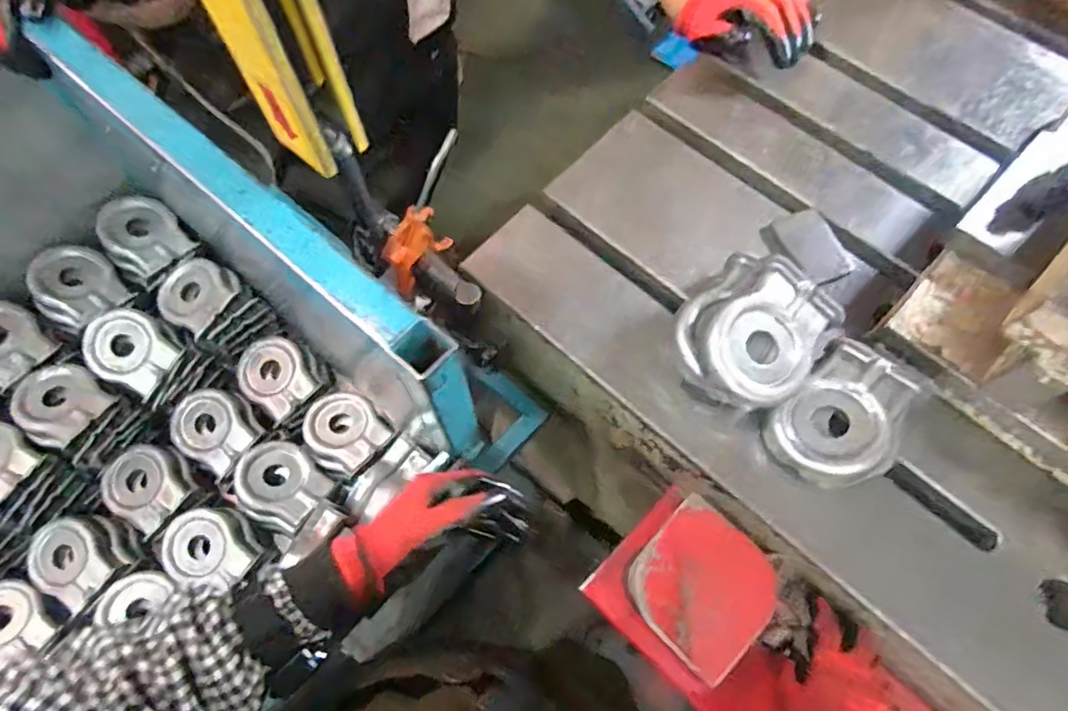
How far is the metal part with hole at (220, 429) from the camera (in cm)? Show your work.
Opposite edges: (181, 401), (243, 454)
Physical size ≈ 11.2 cm
Apparent size = √((243 - 181)² + (454 - 401)²) = 82 px
Focal length ≈ 560 px
Depth = focal length · physical size / apparent size = 560 · 11.2 / 82 = 76.5 cm
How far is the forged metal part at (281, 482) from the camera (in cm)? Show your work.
Opposite edges: (242, 455), (308, 514)
Physical size ≈ 11.9 cm
Apparent size = √((308 - 242)² + (514 - 455)²) = 89 px
Depth = focal length · physical size / apparent size = 560 · 11.9 / 89 = 74.9 cm
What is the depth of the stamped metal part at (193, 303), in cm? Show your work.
Opposite edges: (219, 265), (169, 322)
Physical size ≈ 10.3 cm
Apparent size = √((219 - 169)² + (322 - 265)²) = 76 px
Depth = focal length · physical size / apparent size = 560 · 10.3 / 76 = 75.9 cm
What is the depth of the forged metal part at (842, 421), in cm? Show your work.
Opposite edges: (881, 353), (802, 479)
Physical size ≈ 13.6 cm
Apparent size = √((881 - 802)² + (479 - 353)²) = 149 px
Depth = focal length · physical size / apparent size = 560 · 13.6 / 149 = 51.1 cm
